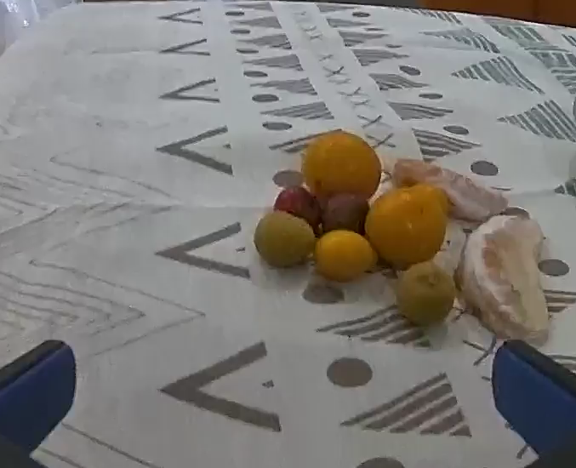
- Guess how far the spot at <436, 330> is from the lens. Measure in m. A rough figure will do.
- 0.27m
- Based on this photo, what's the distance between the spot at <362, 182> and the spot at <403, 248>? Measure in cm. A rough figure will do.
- 5cm
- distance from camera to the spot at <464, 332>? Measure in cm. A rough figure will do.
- 27cm
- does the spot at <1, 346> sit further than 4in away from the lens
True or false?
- true
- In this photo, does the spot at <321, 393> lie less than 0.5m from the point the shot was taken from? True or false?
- true
